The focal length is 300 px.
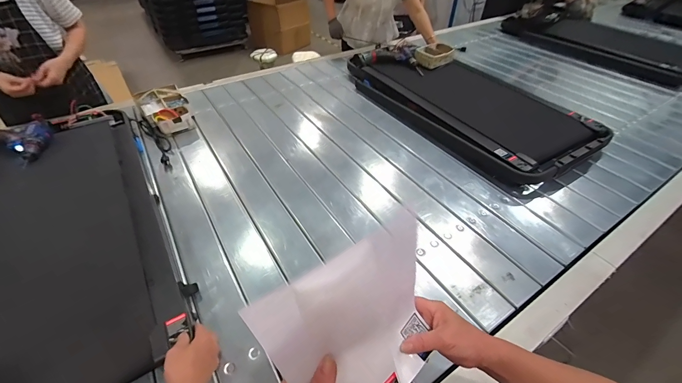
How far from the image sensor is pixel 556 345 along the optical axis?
1.178 m

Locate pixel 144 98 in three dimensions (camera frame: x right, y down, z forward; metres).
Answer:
(-0.864, -0.409, 1.336)

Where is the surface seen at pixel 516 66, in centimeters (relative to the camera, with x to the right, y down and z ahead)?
(108.6, -77.7, 187.9)

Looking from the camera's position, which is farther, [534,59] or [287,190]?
[534,59]

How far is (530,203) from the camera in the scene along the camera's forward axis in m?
0.951

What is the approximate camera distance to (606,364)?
61.52 inches

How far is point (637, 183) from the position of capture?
3.313 ft

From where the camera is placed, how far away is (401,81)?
1.439m

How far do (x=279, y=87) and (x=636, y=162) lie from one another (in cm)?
154.0

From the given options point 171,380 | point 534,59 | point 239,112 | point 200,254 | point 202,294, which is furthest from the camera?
point 534,59

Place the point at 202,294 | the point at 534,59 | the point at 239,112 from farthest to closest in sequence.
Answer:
the point at 534,59, the point at 239,112, the point at 202,294

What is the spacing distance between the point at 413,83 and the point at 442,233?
876 millimetres

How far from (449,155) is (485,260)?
1.491ft

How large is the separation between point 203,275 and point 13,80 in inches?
42.42

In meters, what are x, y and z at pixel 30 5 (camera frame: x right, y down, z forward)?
(-1.132, -0.678, 1.107)

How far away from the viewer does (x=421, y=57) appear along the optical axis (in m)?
1.544

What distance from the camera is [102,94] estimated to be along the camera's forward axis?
1427mm

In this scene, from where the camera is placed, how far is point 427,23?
6.092 feet

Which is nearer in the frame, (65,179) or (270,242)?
(270,242)

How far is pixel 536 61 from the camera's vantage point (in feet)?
6.316

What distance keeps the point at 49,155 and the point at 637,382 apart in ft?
9.052

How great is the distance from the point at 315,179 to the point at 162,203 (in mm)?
474
